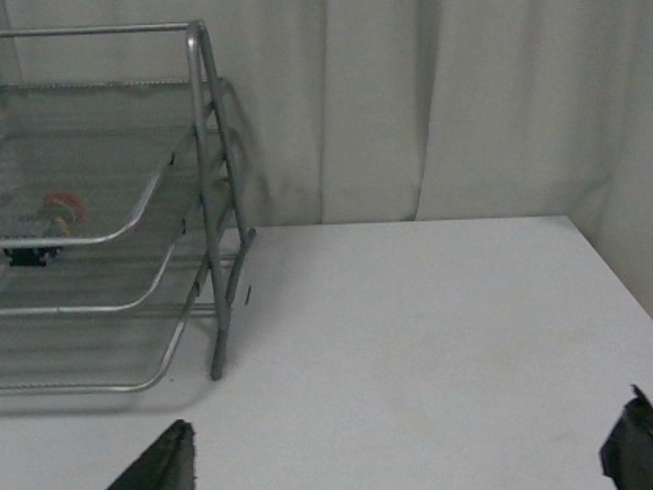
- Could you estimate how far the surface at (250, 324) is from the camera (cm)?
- around 58.5 centimetres
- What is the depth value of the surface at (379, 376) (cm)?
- around 51.5 centimetres
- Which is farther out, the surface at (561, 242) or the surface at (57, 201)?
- the surface at (561, 242)
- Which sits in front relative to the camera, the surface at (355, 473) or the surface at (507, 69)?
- the surface at (355, 473)
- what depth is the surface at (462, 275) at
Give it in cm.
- around 65.8 centimetres
